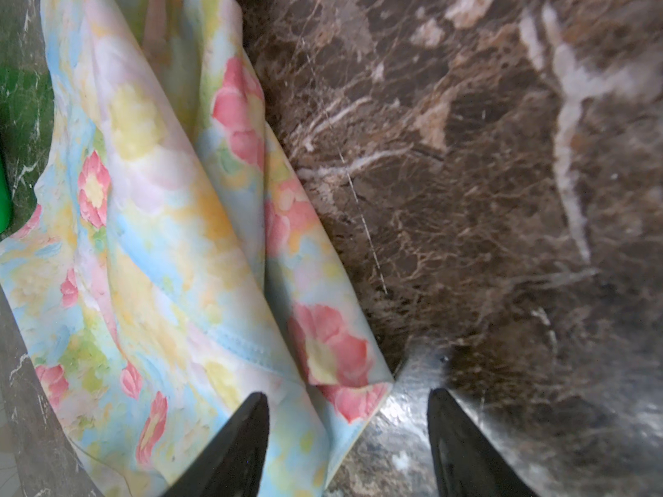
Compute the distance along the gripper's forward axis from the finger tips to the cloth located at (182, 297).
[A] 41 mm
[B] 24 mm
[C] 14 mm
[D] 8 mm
B
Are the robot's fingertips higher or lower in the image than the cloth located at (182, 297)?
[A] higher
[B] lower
B
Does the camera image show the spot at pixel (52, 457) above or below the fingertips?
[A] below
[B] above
A
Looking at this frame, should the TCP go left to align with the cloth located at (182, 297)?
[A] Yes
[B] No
A
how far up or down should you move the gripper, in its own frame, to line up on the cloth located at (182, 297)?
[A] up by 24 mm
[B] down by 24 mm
A
